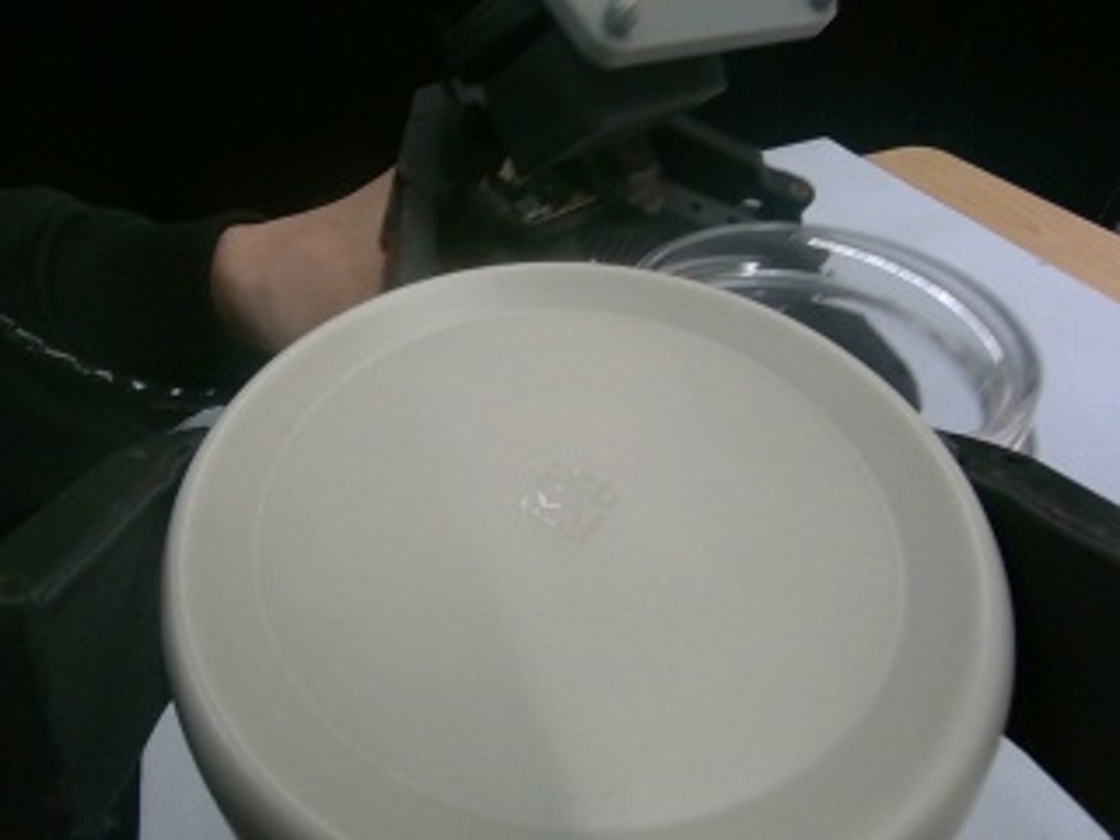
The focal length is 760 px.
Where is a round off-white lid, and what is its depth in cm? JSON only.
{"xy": [586, 589], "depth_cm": 7.0}
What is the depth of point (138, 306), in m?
0.25
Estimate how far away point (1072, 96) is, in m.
1.03
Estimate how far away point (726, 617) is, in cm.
6.8
